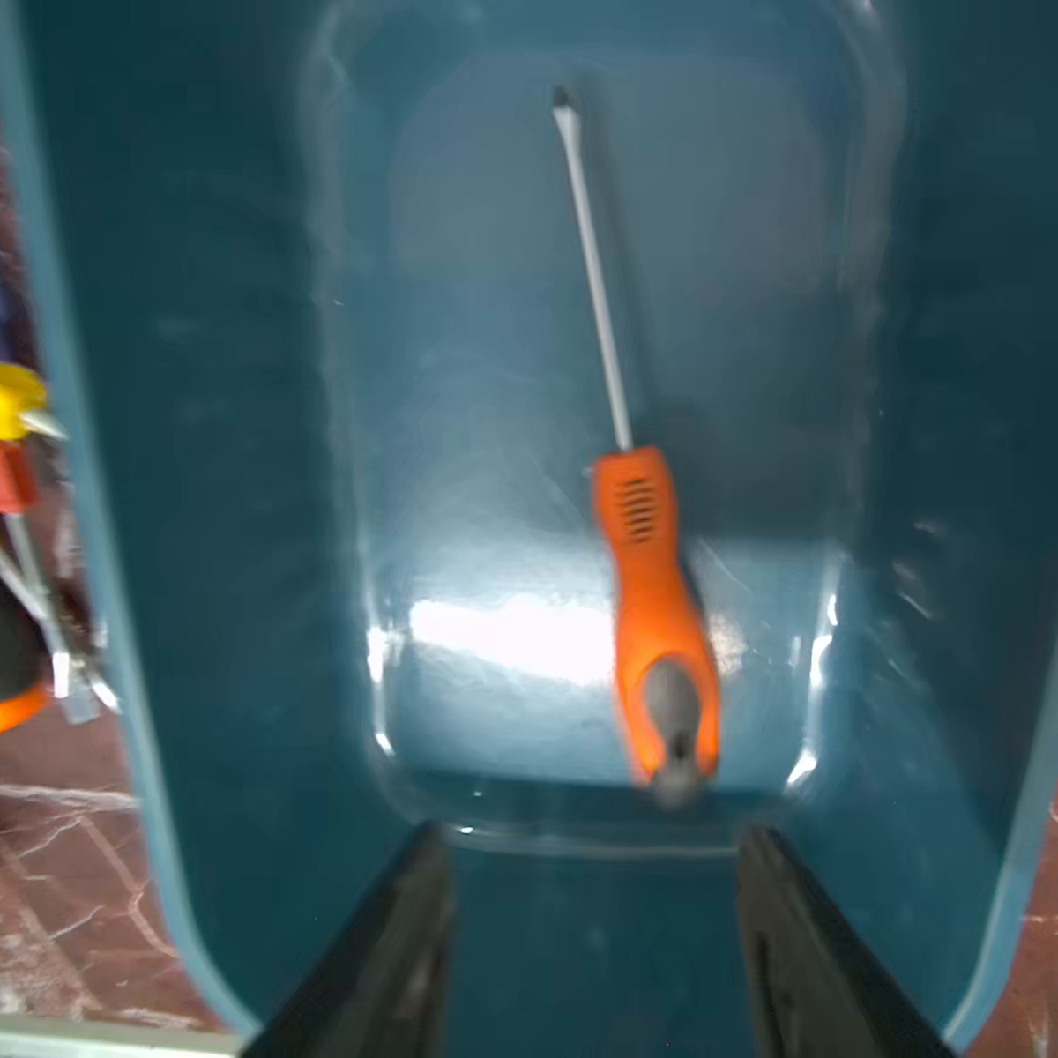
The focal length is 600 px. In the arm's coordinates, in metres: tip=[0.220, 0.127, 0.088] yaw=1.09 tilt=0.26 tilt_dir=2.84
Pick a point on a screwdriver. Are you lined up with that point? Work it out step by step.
Screwdriver: pixel (666, 666)
Going straight down, the gripper lands at: (609, 688)
Error right in the image ≈ 0.014 m
Error up in the image ≈ 0.007 m
Image right, in the arm's axes = (cos(yaw), sin(yaw)) = (cos(1.09), sin(1.09)) = (0.462, 0.887)
Image up, in the arm's axes = (-sin(yaw), cos(yaw)) = (-0.887, 0.462)
Move = error right × image right + error up × image up = 0.014 × (0.462, 0.887) + 0.007 × (-0.887, 0.462) = (0.000, 0.016) m
Goal = tip + move = (0.220, 0.127) + (0.000, 0.016) = (0.220, 0.143) m
Length of the move = √(0.000² + 0.016²) = 0.016 m
Lined up (within 0.02 m)? 0.016 < 0.02, so yes
